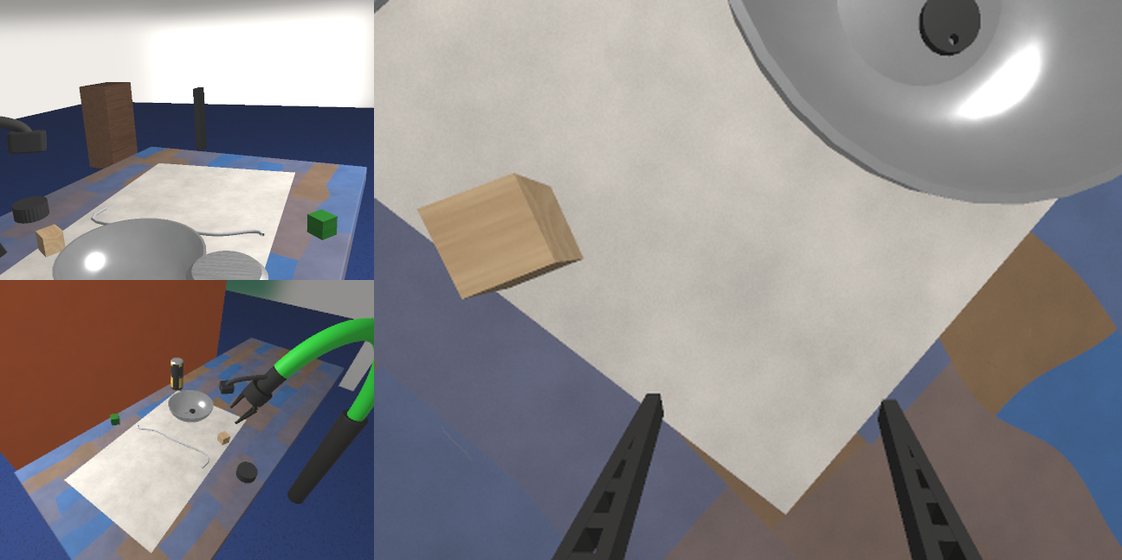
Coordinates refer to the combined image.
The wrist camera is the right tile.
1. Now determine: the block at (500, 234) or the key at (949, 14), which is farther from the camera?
the key
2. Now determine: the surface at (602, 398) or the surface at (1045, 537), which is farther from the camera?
the surface at (1045, 537)
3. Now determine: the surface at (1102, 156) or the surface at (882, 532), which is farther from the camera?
the surface at (882, 532)
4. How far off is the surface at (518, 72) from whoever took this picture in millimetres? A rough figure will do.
150 millimeters
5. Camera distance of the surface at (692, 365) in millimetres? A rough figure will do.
166 millimeters
